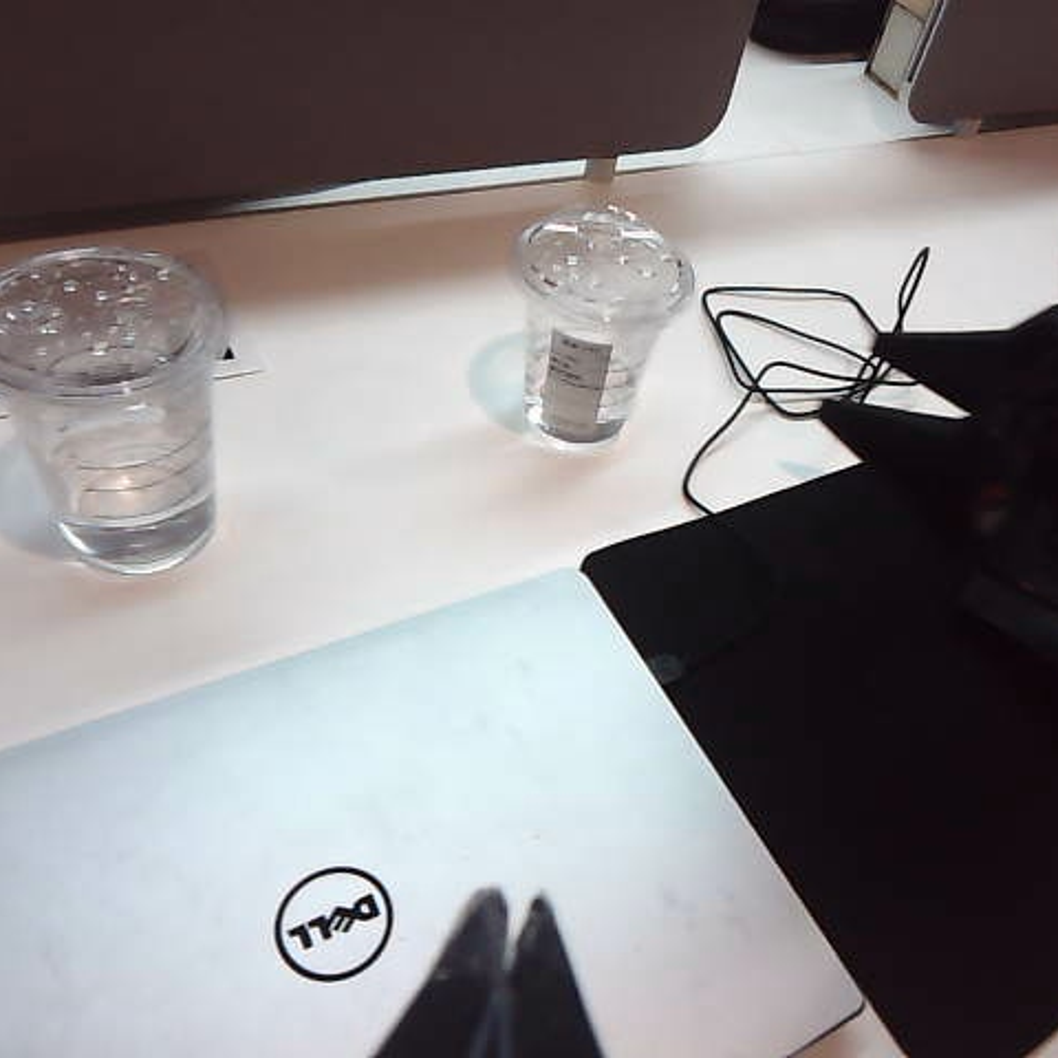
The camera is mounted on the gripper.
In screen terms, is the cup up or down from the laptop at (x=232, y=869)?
Up.

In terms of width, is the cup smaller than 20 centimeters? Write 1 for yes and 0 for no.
1

